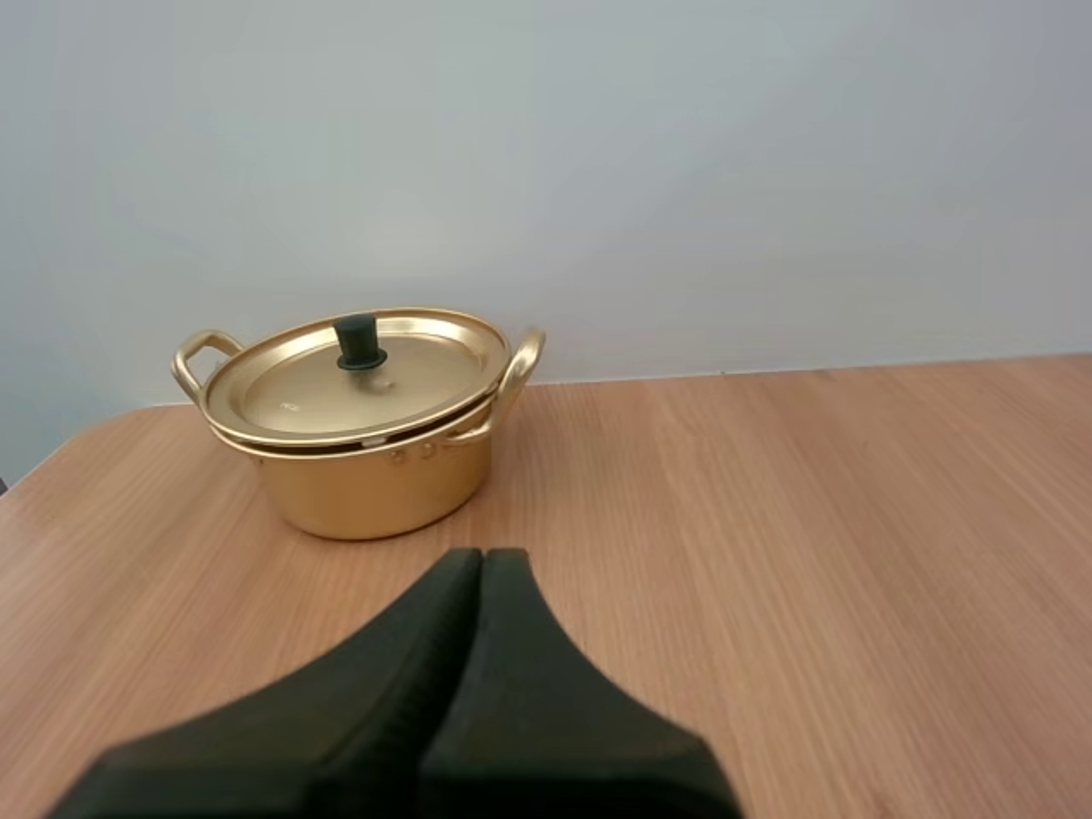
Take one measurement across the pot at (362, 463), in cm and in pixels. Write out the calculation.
True size ~ 12.2 cm
Edges: (353, 315), (380, 537)
Size in the image = sqrt((380 - 353)**2 + (537 - 315)**2) = 224 px
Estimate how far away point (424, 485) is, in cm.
34.2
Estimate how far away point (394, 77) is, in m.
0.398
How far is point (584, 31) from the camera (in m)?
0.387
